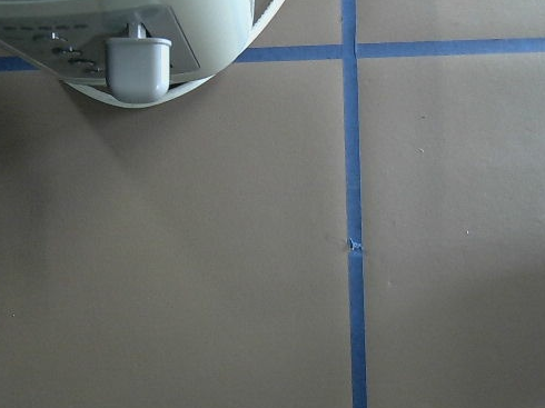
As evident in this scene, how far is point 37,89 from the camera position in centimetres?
35.1

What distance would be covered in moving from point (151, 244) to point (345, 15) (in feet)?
0.67

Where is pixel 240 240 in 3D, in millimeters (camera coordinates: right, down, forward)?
(-22, 25, 355)

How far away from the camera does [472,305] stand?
1.175ft

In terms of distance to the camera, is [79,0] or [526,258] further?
[526,258]

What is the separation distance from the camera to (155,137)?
0.35 m

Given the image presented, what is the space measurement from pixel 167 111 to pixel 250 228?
99mm

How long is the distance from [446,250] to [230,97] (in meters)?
0.18

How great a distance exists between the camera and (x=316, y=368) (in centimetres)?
35.7

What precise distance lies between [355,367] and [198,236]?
0.14 meters

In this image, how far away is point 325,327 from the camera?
14.03 inches

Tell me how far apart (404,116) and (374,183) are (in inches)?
1.99

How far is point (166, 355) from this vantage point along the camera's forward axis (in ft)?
1.16

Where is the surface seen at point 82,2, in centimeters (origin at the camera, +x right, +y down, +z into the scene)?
(-7.0, -7.4, 18.7)

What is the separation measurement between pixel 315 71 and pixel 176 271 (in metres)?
0.17

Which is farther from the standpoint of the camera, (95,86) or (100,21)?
(95,86)

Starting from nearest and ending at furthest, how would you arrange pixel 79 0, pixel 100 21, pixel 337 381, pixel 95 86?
pixel 79 0, pixel 100 21, pixel 95 86, pixel 337 381

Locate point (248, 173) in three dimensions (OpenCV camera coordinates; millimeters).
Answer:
(-16, -21, 354)

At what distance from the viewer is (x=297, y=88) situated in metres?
0.35

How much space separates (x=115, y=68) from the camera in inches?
8.32

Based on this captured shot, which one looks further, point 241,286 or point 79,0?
point 241,286

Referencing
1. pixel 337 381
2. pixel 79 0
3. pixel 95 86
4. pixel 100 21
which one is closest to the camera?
pixel 79 0

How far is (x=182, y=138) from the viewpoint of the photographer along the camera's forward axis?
35.3cm
